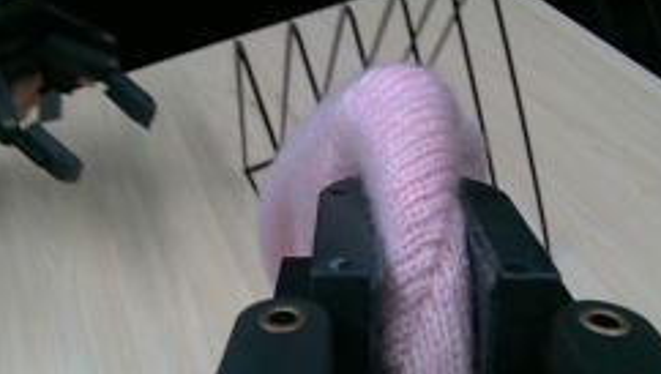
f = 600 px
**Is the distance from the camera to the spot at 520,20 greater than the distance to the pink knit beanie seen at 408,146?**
Yes.

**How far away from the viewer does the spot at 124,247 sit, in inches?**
18 in.

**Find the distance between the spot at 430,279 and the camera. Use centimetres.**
8 cm.

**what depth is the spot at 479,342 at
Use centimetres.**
8 cm.

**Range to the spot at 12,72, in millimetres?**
399 mm.

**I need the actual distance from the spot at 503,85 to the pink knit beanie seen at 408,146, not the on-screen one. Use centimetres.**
48 cm.

